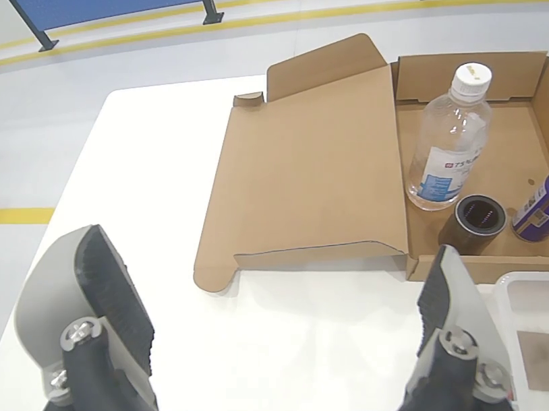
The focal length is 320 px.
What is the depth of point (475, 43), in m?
1.70
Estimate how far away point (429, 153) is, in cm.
34.2
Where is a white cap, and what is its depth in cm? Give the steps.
Pixel: (473, 78)
Edge pixels: (464, 101), (478, 63)
Size in pixels = √((478 − 464)² + (101 − 63)²) = 40 px
Physical size ≈ 3.4 cm
Depth = focal length × physical size ÷ size in pixels = 320 × 3.4 ÷ 40 = 27.2 cm
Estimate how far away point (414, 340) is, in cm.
35.3
